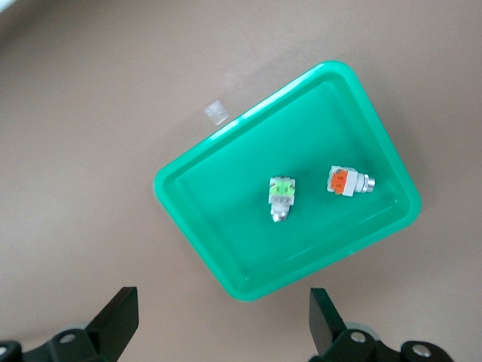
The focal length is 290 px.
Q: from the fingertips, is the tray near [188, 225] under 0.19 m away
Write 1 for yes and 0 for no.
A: 0
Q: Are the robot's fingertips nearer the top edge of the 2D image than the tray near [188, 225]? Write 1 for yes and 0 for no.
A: 0
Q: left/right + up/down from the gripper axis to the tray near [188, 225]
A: 0.076 m to the left, 0.029 m down
